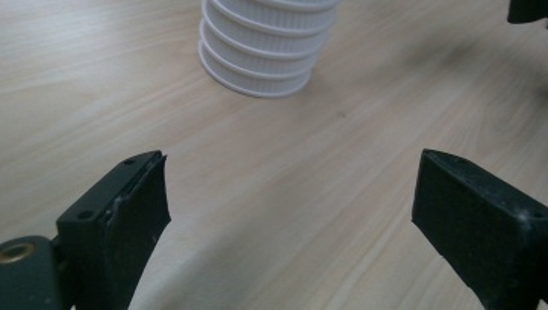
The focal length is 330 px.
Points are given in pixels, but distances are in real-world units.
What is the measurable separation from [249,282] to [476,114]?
22.0 cm

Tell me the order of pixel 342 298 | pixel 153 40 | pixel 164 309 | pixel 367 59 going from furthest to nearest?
pixel 367 59 → pixel 153 40 → pixel 342 298 → pixel 164 309

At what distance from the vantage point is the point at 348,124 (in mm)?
212

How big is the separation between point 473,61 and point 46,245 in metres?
0.353

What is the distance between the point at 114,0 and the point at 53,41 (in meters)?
0.062

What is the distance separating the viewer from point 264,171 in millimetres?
173

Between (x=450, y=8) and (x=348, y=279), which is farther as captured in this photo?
(x=450, y=8)

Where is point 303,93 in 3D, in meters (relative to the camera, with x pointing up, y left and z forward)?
(0.042, -0.019, 0.220)

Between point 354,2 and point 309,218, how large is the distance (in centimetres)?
25.2

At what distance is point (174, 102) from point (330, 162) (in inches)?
3.77

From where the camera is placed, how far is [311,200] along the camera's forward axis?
6.67 inches

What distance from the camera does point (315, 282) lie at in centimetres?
14.4

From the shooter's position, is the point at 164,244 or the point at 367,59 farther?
the point at 367,59

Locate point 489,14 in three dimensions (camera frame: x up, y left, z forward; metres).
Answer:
(0.167, -0.254, 0.394)

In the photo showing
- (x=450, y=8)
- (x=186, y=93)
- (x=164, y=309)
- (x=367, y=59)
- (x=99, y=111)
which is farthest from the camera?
(x=450, y=8)

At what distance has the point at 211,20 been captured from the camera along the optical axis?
184mm

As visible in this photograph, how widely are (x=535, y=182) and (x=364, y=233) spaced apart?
142 millimetres

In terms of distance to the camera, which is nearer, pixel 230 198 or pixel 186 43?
pixel 230 198

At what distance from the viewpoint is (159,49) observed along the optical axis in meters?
0.211

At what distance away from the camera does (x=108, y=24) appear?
8.38 inches

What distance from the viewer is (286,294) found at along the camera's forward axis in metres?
0.138

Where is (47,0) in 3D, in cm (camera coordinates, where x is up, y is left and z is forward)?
(10.5, 15.3, 21.2)

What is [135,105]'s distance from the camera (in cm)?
17.8
